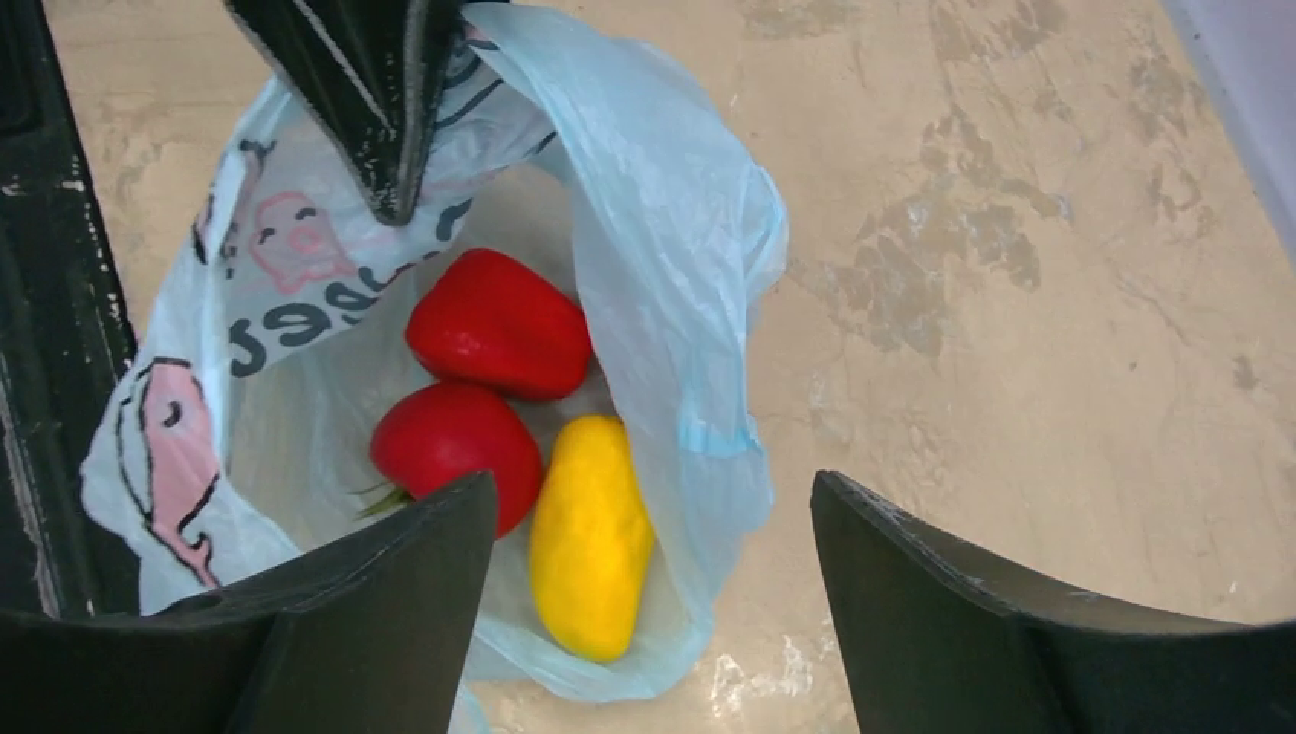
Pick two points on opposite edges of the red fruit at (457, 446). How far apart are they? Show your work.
Real size ≈ 8.0 cm
Edges: (387, 413), (540, 486)
Size in the image = sqrt((540 - 387)^2 + (486 - 413)^2) = 170 px
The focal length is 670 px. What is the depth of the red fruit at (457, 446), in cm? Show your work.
Depth = focal length * real size / size in the image = 670 * 8.0 / 170 = 31.5 cm
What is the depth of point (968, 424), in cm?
40.3
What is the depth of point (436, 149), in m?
0.202
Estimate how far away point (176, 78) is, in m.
0.390
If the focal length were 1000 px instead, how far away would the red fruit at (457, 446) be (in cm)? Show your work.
Depth = focal length * real size / size in the image = 1000 * 8.0 / 170 = 47.1 cm
